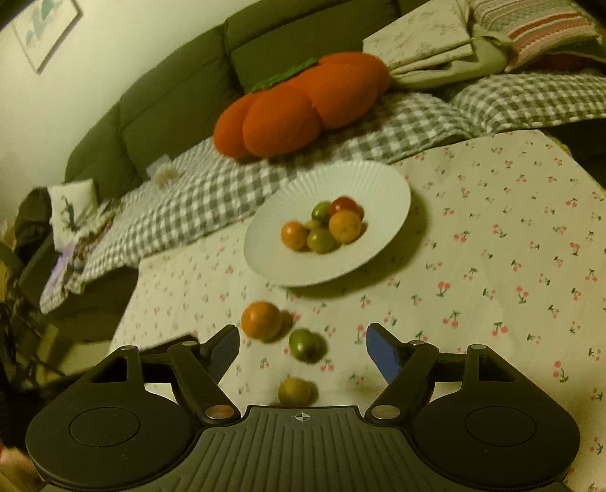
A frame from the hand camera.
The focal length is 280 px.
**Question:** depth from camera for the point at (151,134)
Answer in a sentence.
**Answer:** Along the camera's viewing axis, the point at (151,134) is 0.91 metres out.

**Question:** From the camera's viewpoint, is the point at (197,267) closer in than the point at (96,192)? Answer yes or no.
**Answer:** yes

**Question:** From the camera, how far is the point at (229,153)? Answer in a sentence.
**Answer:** The distance from the camera to the point at (229,153) comes out to 0.46 metres.

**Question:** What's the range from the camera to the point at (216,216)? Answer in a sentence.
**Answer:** The point at (216,216) lies at roughly 0.48 metres from the camera.

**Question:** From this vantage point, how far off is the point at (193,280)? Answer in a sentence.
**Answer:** The point at (193,280) lies at roughly 0.43 metres from the camera.

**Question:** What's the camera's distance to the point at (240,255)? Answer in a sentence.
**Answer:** The point at (240,255) lies at roughly 0.40 metres from the camera.

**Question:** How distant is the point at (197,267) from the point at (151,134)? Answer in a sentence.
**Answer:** A straight line from the point at (151,134) to the point at (197,267) would be 0.80 metres long.

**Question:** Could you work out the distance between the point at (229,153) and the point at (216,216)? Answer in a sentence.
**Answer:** distance from the point at (229,153) to the point at (216,216) is roughly 0.11 metres

